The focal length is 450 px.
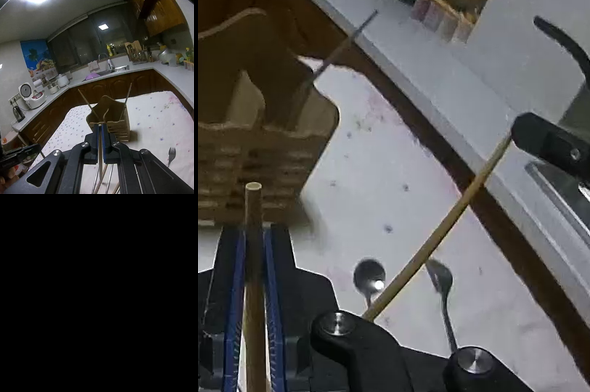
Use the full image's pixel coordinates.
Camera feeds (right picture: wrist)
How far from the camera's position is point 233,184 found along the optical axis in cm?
35.7

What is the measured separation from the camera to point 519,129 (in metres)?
0.227

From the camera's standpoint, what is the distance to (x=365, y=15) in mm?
1027

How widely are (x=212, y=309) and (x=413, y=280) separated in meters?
0.408

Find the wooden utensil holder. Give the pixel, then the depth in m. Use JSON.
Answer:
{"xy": [227, 149], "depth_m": 0.326}

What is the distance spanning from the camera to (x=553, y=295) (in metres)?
0.584

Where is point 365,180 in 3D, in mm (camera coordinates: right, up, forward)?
(-37, 20, 569)

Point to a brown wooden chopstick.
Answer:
(253, 375)

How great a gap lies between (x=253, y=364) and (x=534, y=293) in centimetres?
52.9

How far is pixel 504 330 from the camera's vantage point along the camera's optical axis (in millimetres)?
491

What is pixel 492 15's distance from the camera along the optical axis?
3.386 feet

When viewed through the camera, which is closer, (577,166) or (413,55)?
(577,166)

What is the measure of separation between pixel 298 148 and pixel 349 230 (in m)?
0.142

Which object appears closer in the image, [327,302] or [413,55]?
[327,302]

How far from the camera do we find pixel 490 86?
1047 mm

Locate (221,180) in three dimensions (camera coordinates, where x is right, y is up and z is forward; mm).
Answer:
(-140, 11, 346)

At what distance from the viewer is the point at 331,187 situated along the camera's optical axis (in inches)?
20.62

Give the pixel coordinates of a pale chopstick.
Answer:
(438, 229)

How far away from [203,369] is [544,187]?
27.65 inches
